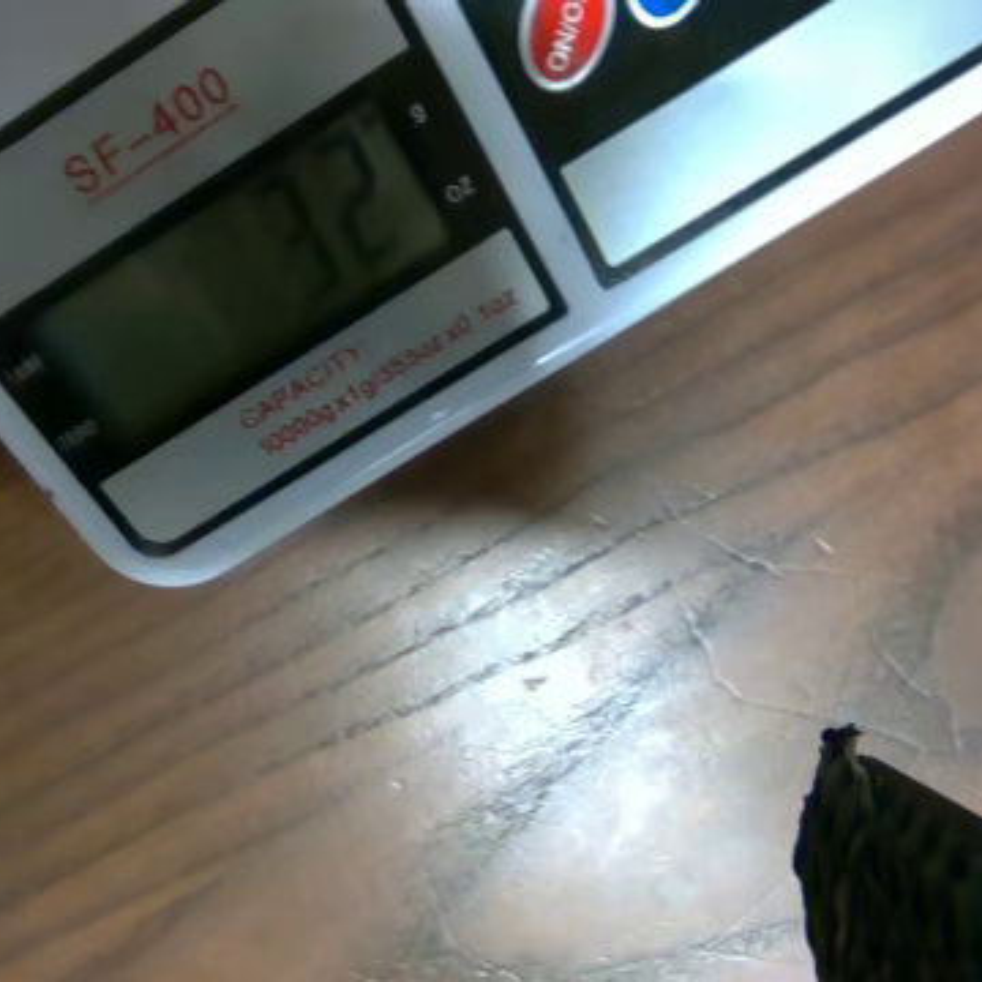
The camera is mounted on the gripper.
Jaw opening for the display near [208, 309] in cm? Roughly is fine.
2cm

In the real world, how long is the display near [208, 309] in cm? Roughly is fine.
5cm

